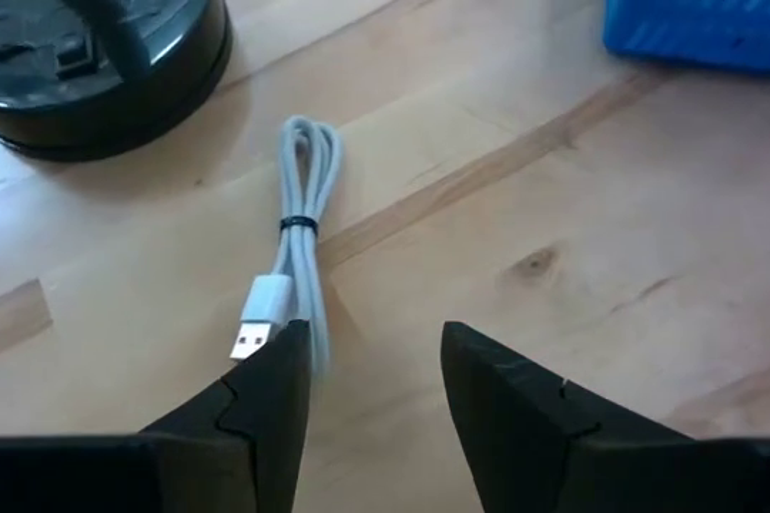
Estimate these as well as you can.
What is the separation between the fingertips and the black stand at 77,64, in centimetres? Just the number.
16.2

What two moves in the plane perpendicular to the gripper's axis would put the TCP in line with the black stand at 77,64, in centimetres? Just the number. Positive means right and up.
-11.2, 6.6

